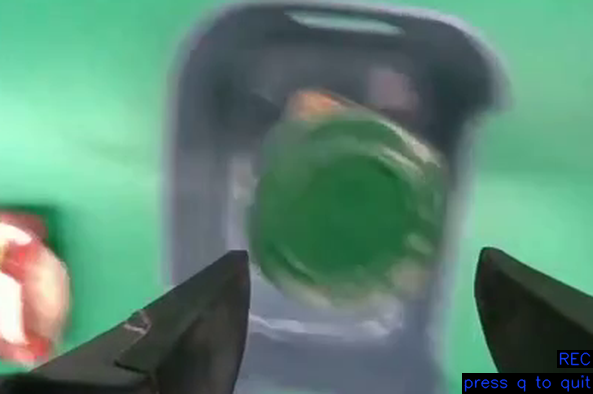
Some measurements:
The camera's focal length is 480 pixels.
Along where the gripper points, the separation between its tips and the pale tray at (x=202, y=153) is 6.9 centimetres.
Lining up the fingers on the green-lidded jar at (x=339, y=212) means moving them 0.8 centimetres to the left and 1.5 centimetres up.
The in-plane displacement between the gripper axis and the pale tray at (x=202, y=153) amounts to 5.5 centimetres to the left and 0.9 centimetres up.
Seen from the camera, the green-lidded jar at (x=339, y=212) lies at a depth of 10.5 centimetres.
